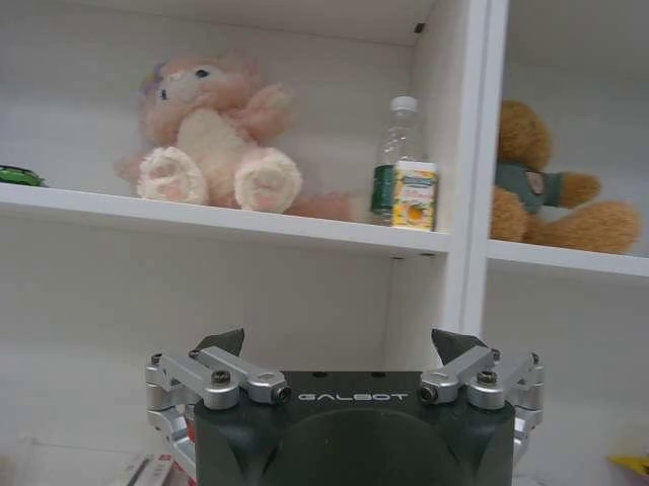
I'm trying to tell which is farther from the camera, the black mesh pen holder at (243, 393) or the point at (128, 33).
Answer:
I can't spot any black mesh pen holder.
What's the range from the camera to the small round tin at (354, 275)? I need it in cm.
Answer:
I don't see a small round tin.
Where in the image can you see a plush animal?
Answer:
(208, 142)
